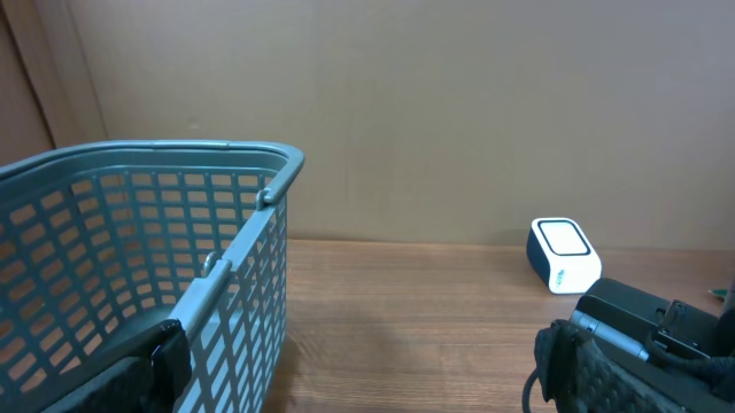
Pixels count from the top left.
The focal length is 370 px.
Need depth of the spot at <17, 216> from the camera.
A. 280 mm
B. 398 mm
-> B
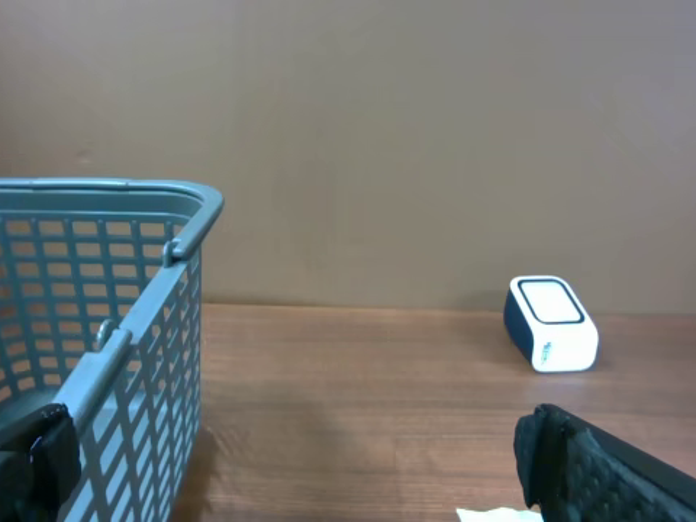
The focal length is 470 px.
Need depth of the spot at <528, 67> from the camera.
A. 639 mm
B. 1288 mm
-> A
